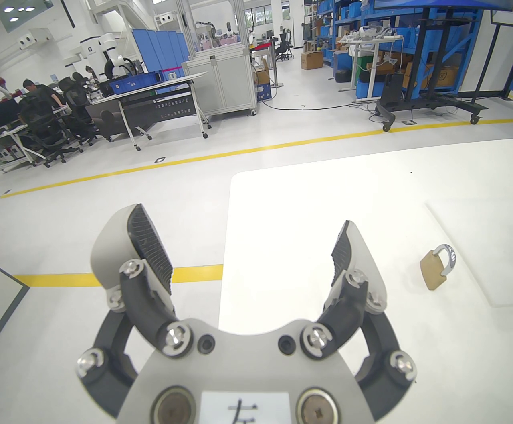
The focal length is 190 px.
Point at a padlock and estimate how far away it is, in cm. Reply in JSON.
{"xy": [437, 268], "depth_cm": 23.3}
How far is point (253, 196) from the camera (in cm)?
43.0
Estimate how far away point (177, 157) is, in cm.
235.5
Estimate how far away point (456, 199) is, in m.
0.336
